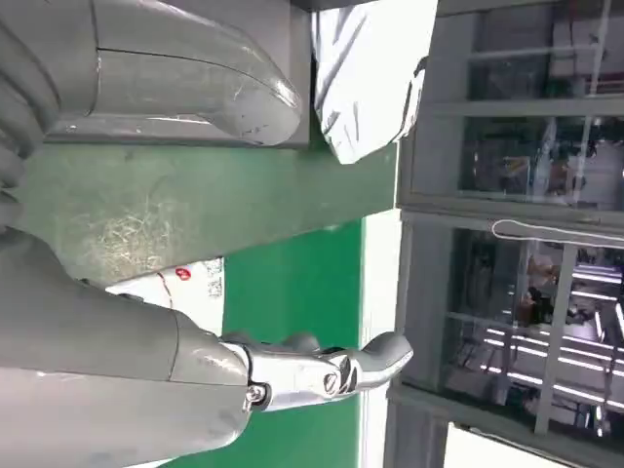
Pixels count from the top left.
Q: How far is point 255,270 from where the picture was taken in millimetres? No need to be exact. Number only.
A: 564
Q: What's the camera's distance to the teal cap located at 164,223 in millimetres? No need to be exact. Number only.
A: Teal cap not found.
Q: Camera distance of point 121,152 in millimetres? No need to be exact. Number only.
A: 338
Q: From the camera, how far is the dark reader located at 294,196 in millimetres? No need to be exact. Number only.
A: No dark reader in this image.
